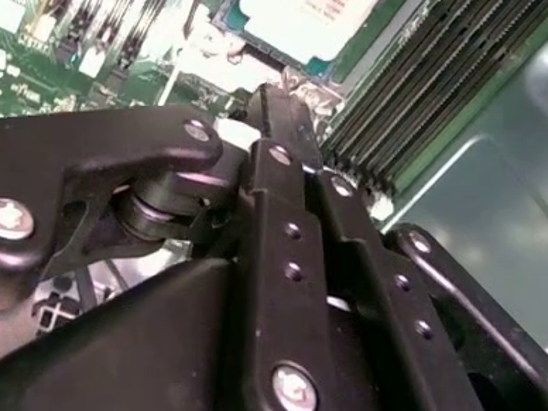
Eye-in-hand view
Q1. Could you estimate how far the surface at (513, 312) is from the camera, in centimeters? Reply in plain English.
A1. The depth of the surface at (513, 312) is 19 centimeters.

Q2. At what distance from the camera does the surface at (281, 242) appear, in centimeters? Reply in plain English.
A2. Relative to the camera, the surface at (281, 242) sits at a depth of 9 centimeters.

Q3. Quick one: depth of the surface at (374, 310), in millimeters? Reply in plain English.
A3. The surface at (374, 310) appears at a camera distance of 95 millimeters.

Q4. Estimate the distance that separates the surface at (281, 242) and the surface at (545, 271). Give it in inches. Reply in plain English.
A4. Measured point to point, the surface at (281, 242) and the surface at (545, 271) are 5 inches apart.

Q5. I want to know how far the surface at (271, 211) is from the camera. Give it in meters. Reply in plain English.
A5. The surface at (271, 211) sits 0.10 meters from the camera.

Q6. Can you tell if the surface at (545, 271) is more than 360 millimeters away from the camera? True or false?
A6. false

